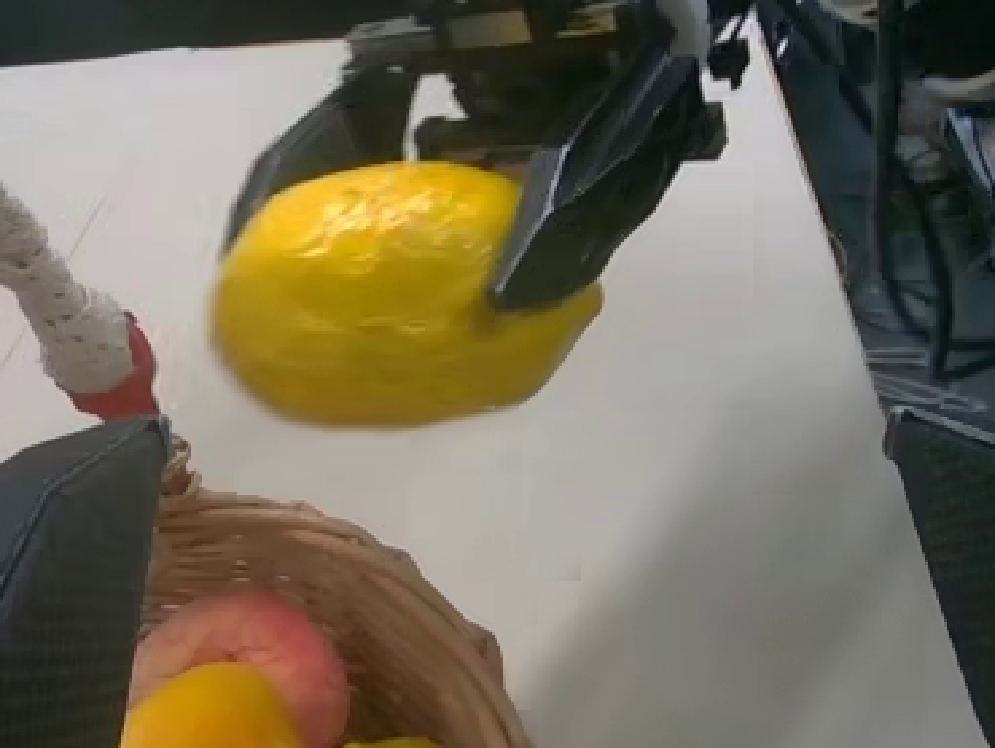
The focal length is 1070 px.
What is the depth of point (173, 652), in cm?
29.3
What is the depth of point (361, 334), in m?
0.18
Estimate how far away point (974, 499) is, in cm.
8.9
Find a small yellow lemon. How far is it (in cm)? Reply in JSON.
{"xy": [350, 313], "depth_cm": 17.7}
